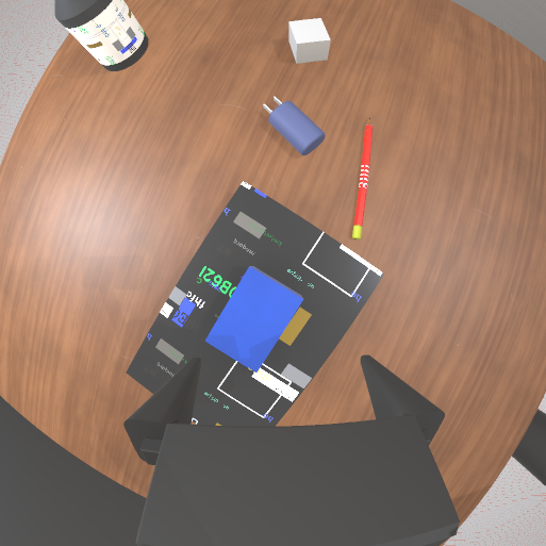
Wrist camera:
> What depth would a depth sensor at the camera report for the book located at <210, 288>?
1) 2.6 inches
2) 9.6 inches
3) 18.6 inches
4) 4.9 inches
2
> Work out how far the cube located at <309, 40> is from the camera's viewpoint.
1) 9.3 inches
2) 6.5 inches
1
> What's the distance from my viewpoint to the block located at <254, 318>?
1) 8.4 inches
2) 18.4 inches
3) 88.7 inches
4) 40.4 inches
1
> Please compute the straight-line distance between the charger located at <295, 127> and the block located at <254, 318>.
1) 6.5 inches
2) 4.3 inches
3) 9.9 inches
1
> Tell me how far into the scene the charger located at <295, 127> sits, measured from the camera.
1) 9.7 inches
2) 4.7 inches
1
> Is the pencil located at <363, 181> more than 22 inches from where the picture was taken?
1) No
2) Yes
1
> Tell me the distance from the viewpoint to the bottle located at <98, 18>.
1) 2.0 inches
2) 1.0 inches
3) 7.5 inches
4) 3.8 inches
3
